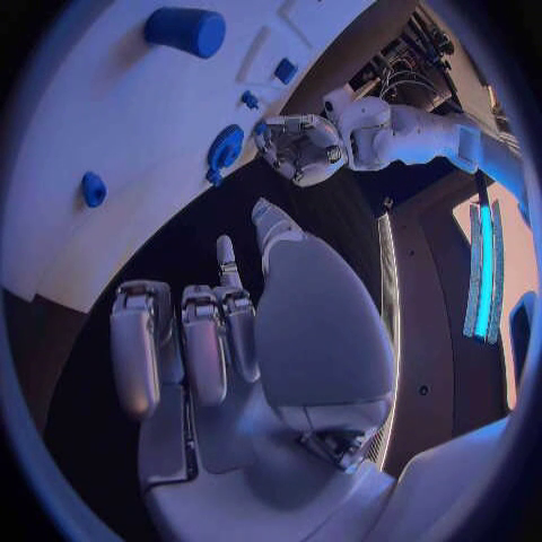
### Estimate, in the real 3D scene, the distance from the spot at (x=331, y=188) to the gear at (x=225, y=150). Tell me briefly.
Roughly 157.3 cm.

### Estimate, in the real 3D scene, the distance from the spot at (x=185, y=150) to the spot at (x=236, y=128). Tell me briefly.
Roughly 7.6 cm.

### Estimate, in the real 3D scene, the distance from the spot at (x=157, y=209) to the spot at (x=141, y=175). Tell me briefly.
Roughly 6.4 cm.

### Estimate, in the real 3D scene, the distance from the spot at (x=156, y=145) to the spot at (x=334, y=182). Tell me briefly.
Roughly 181.9 cm.

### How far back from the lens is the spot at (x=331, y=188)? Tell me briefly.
Roughly 144.1 cm.

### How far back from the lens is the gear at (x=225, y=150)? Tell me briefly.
Maybe 17.6 cm.

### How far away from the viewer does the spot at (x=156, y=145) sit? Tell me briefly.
Looks like 8.9 cm.

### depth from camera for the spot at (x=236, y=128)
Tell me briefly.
16.5 cm from the camera.

